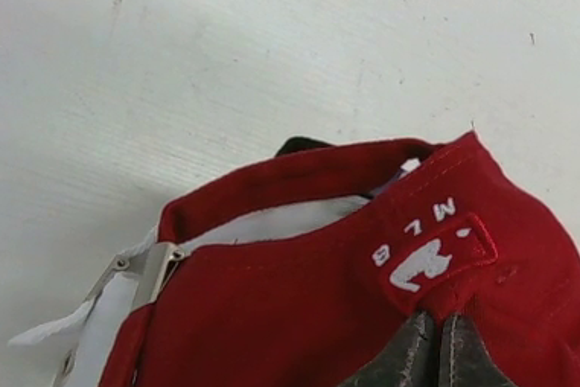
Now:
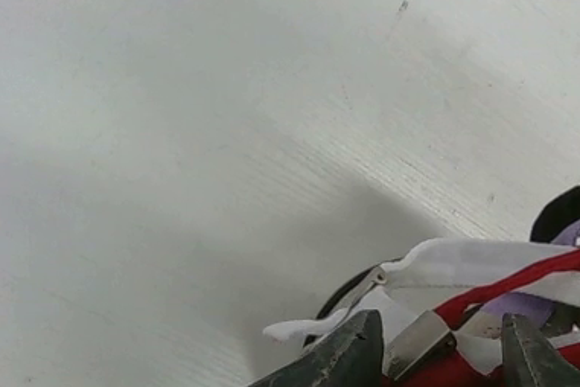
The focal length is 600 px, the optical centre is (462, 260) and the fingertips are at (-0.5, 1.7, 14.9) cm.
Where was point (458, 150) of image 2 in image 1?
[222, 129]
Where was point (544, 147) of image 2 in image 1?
[308, 108]
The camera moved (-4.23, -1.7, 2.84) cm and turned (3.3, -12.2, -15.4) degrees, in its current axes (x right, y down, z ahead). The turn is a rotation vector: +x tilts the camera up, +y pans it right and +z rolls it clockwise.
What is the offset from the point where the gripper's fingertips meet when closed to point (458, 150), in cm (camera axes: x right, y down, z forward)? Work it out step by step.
Match in image 1: (222, 129)
Lens distortion: small
Corrected for the turn = (222, 129) rotated by (-3.3, 12.2, 15.4) degrees = (396, 132)
Disparity in x = 396 - 458 = -62 px
Pixels from centre = 396 - 462 = -66 px
Depth = (focal length * move right - pixels from centre * move ahead) / disparity = (600 * (-4.23) - (-66) * 2.84) / (-62) = (-2538 - (-187.44)) / (-62) = -2350.56 / (-62) = 37.9 cm
Right of the camera = (x - centre x) * depth / focal length = (458 - 462) * 37.9 / 600 = -0.3 cm
Down from the camera = (y - centre y) * depth / focal length = (150 - 260) * 37.9 / 600 = -6.9 cm
Offset = (right, down, depth) - fingertips = (-0.3, -6.9, 37.9) - (-0.5, 1.7, 14.9) = (0.2, -8.6, 23.0) cm
If I closed now, would that point be between the fingertips? no
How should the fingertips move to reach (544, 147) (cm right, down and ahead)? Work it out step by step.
Match in image 1: (308, 108)
Lens distortion: small
Corrected for the turn = (308, 108) rotated by (-3.3, 12.2, 15.4) degrees = (478, 130)
Disparity in x = 478 - 544 = -66 px
Pixels from centre = 478 - 462 = 16 px
Depth = (focal length * move right - pixels from centre * move ahead) / disparity = (600 * (-4.23) - 16 * 2.84) / (-66) = (-2538 - 45.44) / (-66) = -2583.44 / (-66) = 39.1 cm
Right of the camera = (x - centre x) * depth / focal length = (544 - 462) * 39.1 / 600 = 5.3 cm
Down from the camera = (y - centre y) * depth / focal length = (147 - 260) * 39.1 / 600 = -7.4 cm
Offset = (right, down, depth) - fingertips = (5.3, -7.4, 39.1) - (-0.5, 1.7, 14.9) = (5.8, -9.1, 24.2) cm
If I closed now, would that point be between the fingertips? no
